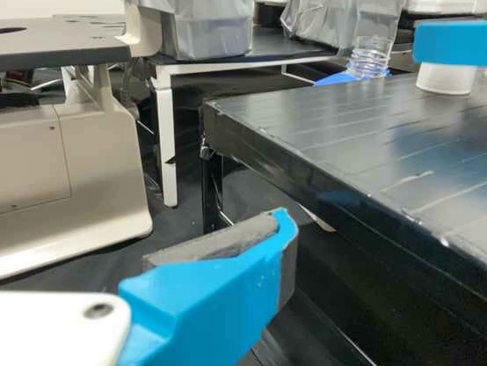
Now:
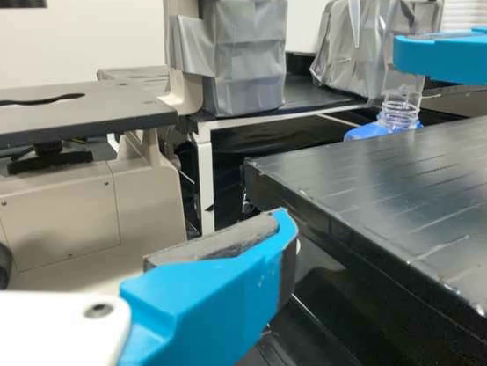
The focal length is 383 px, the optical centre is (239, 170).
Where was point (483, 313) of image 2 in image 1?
[447, 244]
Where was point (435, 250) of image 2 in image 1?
[400, 183]
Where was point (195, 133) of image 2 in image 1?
[153, 78]
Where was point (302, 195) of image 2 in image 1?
[262, 134]
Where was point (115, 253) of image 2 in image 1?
[66, 205]
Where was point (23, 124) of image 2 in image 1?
out of view
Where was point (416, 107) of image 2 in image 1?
[386, 55]
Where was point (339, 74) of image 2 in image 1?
[310, 23]
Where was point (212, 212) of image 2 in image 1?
[173, 165]
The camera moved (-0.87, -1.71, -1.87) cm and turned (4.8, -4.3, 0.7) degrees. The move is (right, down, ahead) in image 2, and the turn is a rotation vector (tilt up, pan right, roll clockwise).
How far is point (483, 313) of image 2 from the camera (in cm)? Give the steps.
Same point in image 1: (447, 244)
Lens distortion: small
Corrected for the turn = (447, 244) rotated by (-4.8, 4.3, -0.7) degrees = (492, 279)
Shift in y = 279 − 313 = -34 px
Pixels from centre = 279 − 170 = 109 px
Depth = (focal length × move down − pixels from centre × move ahead) ÷ shift = (383 × (-1.71) − 109 × (-1.87)) ÷ (-34) = (-654.93 − (-203.83)) ÷ (-34) = -451.1 ÷ (-34) = 13.3 cm
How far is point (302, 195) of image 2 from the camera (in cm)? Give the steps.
Same point in image 1: (262, 134)
Lens distortion: small
Corrected for the turn = (262, 134) rotated by (-4.8, 4.3, -0.7) degrees = (291, 166)
Shift in y = 166 − 195 = -29 px
Pixels from centre = 166 − 170 = -4 px
Depth = (focal length × move down − pixels from centre × move ahead) ÷ shift = (383 × (-1.71) − (-4) × (-1.87)) ÷ (-29) = (-654.93 − 7.48) ÷ (-29) = -662.41 ÷ (-29) = 22.8 cm
